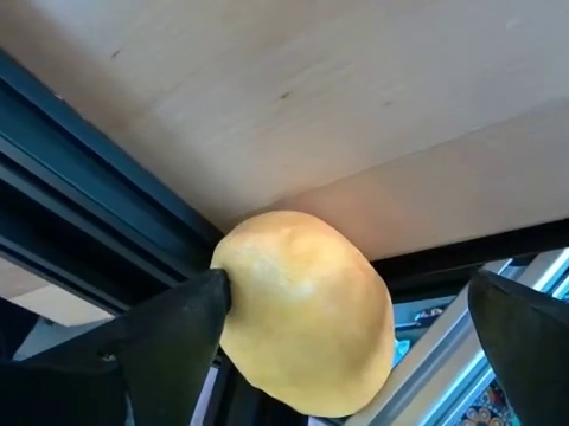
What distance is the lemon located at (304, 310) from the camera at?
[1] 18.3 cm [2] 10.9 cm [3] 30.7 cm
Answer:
2
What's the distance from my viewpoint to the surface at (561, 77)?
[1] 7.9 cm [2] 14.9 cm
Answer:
1
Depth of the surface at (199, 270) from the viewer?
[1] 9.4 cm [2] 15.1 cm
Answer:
2
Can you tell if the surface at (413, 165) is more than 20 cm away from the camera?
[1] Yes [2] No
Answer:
2
